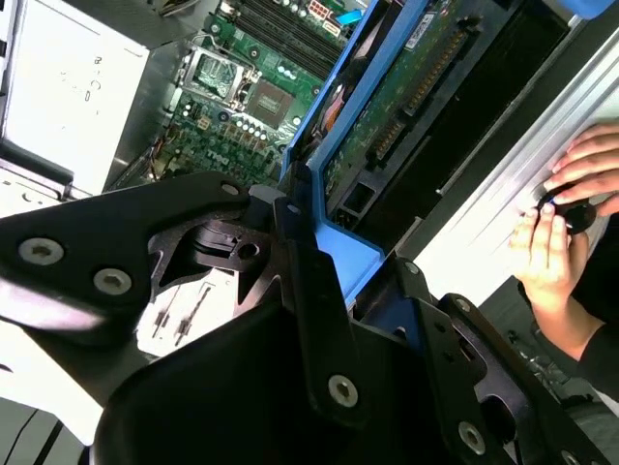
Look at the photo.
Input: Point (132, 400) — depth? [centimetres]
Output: 5.5
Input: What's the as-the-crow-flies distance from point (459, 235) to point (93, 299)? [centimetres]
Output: 53.1
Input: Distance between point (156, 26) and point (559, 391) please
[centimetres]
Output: 208.2
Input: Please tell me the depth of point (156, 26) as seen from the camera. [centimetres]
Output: 31.5
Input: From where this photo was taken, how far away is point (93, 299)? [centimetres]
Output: 6.3
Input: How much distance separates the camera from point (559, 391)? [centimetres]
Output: 170.8
